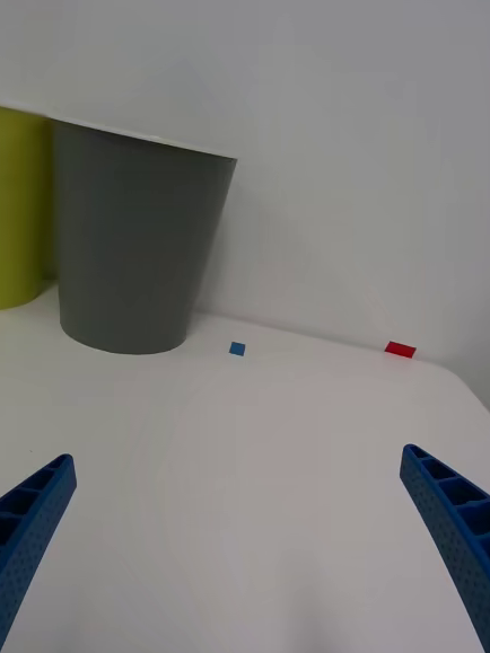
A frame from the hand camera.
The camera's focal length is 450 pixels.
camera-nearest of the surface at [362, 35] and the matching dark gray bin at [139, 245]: The matching dark gray bin at [139, 245].
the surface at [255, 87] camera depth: 22.0 inches.
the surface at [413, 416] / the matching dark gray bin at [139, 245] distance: 14.2 inches.
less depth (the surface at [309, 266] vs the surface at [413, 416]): The surface at [413, 416].
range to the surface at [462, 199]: 23.7 inches.
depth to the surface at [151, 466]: 13.3 inches.
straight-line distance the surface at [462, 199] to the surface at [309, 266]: 8.7 inches.
